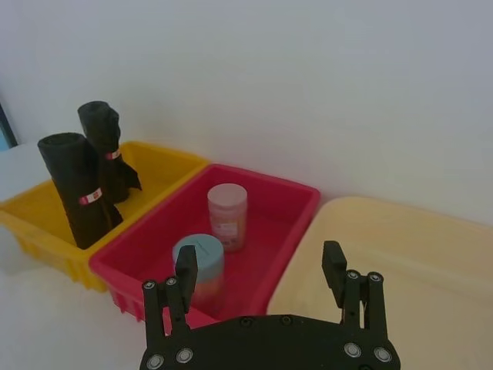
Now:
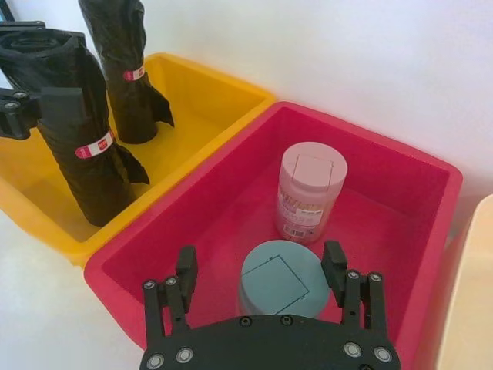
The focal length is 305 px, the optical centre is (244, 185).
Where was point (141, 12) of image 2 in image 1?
[117, 118]
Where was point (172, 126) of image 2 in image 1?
[140, 189]
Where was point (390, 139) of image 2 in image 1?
[280, 179]
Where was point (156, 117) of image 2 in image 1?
[128, 183]
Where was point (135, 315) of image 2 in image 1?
[121, 279]
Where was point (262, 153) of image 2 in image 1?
[202, 197]
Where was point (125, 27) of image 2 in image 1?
[107, 127]
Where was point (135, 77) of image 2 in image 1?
[113, 157]
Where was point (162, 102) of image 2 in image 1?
[132, 173]
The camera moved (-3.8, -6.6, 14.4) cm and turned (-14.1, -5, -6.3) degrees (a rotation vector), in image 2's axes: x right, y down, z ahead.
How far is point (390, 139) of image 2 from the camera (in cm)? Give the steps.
Match in image 1: (280, 179)
Lens distortion: small
Without the rotation = (280, 179) rotated by (14.1, 5, 6.3) degrees = (314, 107)
Parallax in x = 314 - 390 = -76 px
Pixels from centre = 314 - 244 = 70 px
Depth = (focal length × move right - pixels from centre × move ahead) / parallax = (305 × (-3.8) - 70 × 14.4) / (-76) = (-1159 - 1008) / (-76) = -2167 / (-76) = 28.5 cm
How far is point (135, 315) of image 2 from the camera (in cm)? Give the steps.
Match in image 1: (121, 279)
Lens distortion: small
Without the rotation = (121, 279) rotated by (14.1, 5, 6.3) degrees = (150, 188)
Parallax in y = 188 - 315 = -127 px
Pixels from centre = 188 - 185 = 3 px
Depth = (focal length × move down - pixels from centre × move ahead) / parallax = (305 × (-6.6) - 3 × 14.4) / (-127) = (-2013 - 43.2) / (-127) = -2056.2 / (-127) = 16.2 cm
